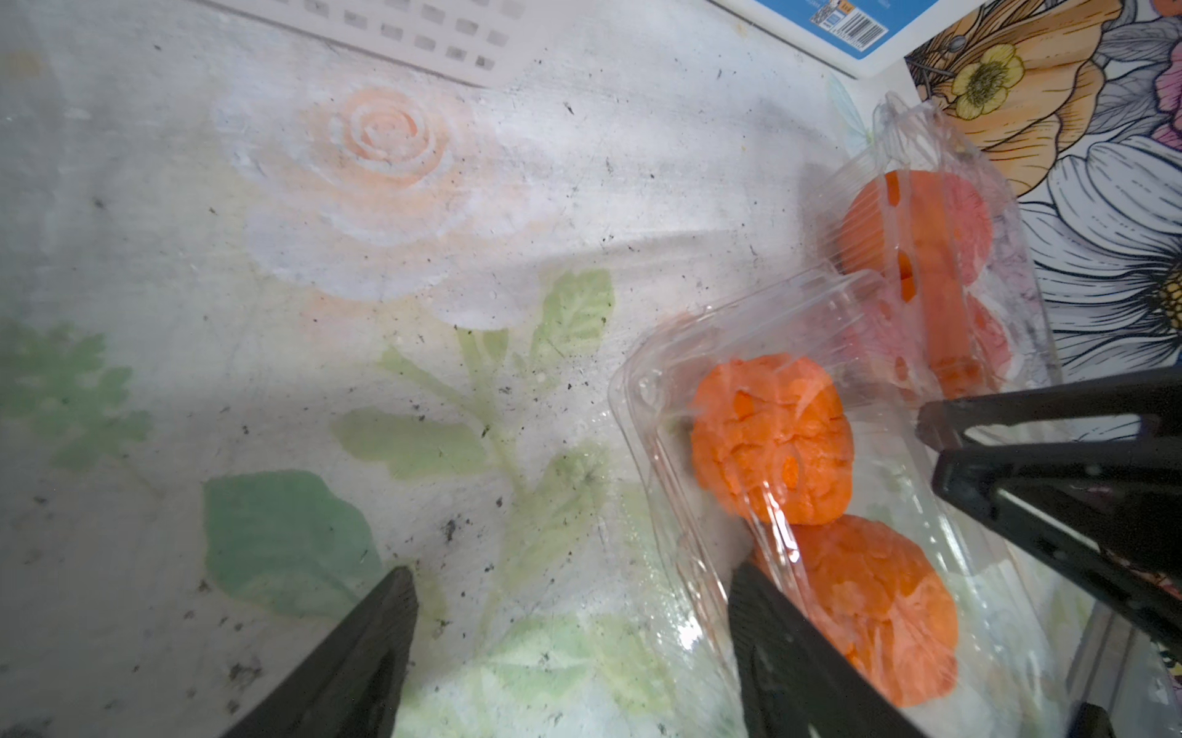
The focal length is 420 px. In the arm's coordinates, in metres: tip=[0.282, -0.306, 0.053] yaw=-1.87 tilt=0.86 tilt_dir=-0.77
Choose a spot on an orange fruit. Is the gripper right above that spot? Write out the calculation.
Orange fruit: at (769, 439)
Spot straight below the gripper: (513, 560)
Gap right in the image ≈ 0.083 m
Gap up in the image ≈ 0.036 m
Image right, in the arm's axes = (cos(yaw), sin(yaw)) = (cos(-1.87), sin(-1.87)) = (-0.295, -0.956)
Image up, in the arm's axes = (-sin(yaw), cos(yaw)) = (0.956, -0.295)
Move = gap right × image right + gap up × image up = 0.083 × (-0.295, -0.956) + 0.036 × (0.956, -0.295) = (0.010, -0.090) m
Target = tip + move = (0.282, -0.306) + (0.010, -0.090) = (0.292, -0.396) m
Distance to move = √(0.010² + (-0.090)²) = 0.091 m
Lined up (within 0.02 m)? 0.091 ≥ 0.02, so no
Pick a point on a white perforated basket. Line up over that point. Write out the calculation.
White perforated basket: at (470, 39)
Spot straight below the gripper: (513, 560)
Gap right in the image ≈ -0.032 m
Gap up in the image ≈ 0.154 m
Image right, in the arm's axes = (cos(yaw), sin(yaw)) = (cos(-1.87), sin(-1.87)) = (-0.295, -0.956)
Image up, in the arm's axes = (-sin(yaw), cos(yaw)) = (0.956, -0.295)
Move = gap right × image right + gap up × image up = -0.032 × (-0.295, -0.956) + 0.154 × (0.956, -0.295) = (0.157, -0.015) m
Target = tip + move = (0.282, -0.306) + (0.157, -0.015) = (0.439, -0.321) m
Distance to move = √(0.157² + (-0.015)²) = 0.158 m
Lined up before the move (within 0.02 m)? 0.158 ≥ 0.02, so no
